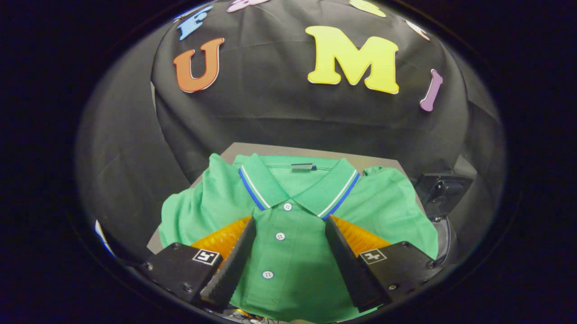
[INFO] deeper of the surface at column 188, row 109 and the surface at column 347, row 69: The surface at column 188, row 109.
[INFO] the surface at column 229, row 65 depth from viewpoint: 401 mm.
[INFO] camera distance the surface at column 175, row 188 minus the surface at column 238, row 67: 245 mm.
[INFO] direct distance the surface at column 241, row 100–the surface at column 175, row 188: 710 mm.
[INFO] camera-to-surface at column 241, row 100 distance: 510 mm.
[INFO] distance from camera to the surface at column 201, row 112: 556 mm.
